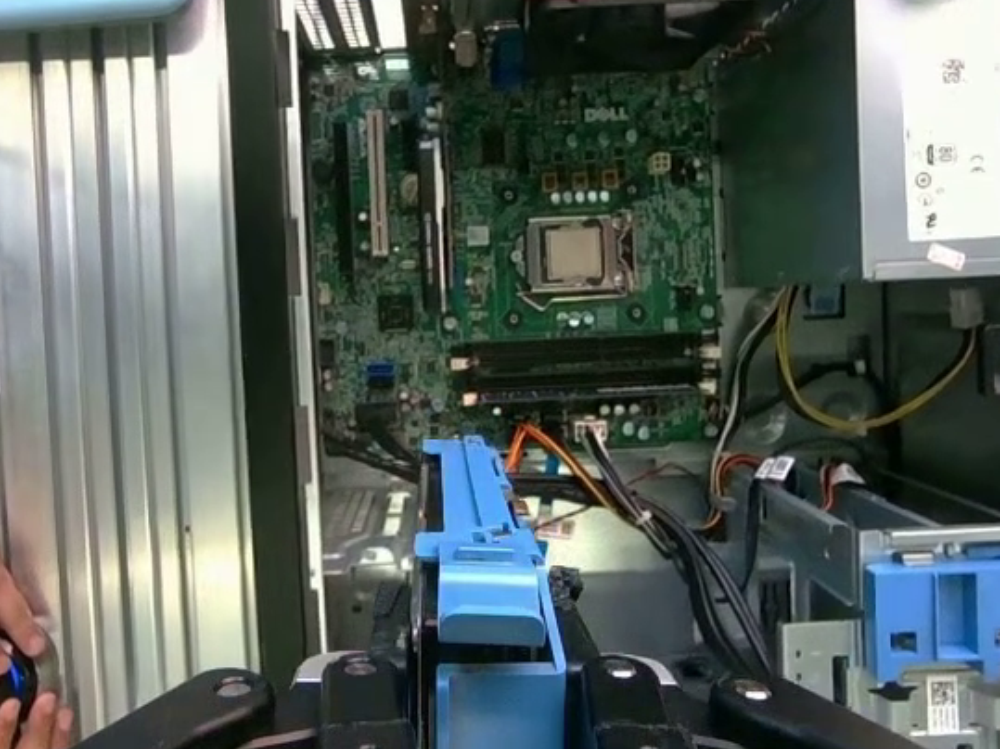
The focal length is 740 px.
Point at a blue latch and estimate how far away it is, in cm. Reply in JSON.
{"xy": [952, 609], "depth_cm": 30.0}
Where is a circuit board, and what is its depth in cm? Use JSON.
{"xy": [572, 182], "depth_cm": 43.6}
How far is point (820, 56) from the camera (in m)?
0.33
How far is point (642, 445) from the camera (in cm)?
45.0
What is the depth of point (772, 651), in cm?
34.7
